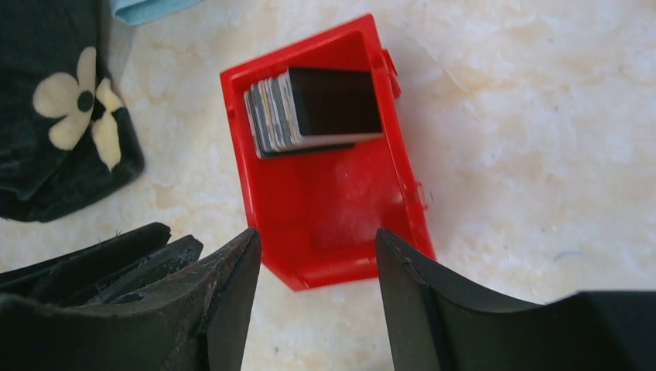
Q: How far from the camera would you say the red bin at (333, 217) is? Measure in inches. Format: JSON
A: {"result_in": 11.8}
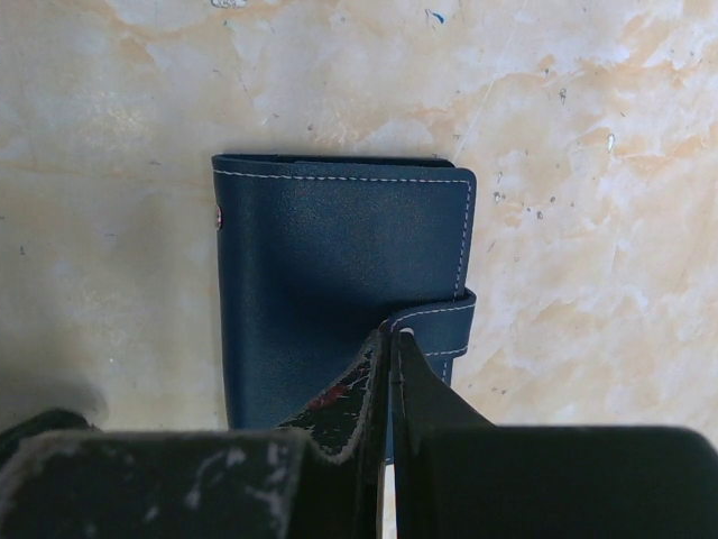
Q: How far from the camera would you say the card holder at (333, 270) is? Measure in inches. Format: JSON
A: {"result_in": 5.7}
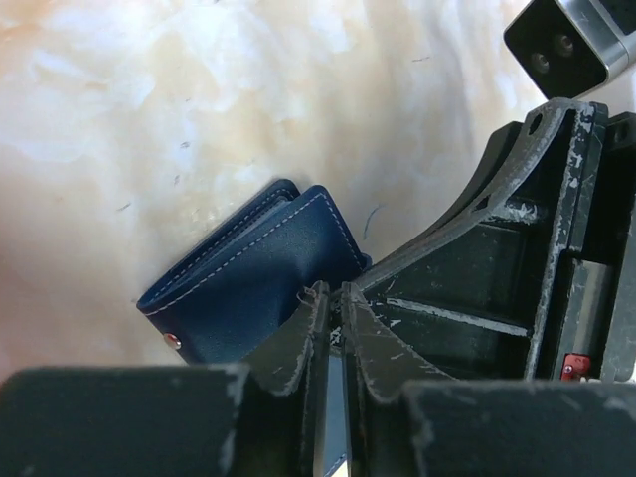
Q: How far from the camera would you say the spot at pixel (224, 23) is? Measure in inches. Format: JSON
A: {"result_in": 6.1}
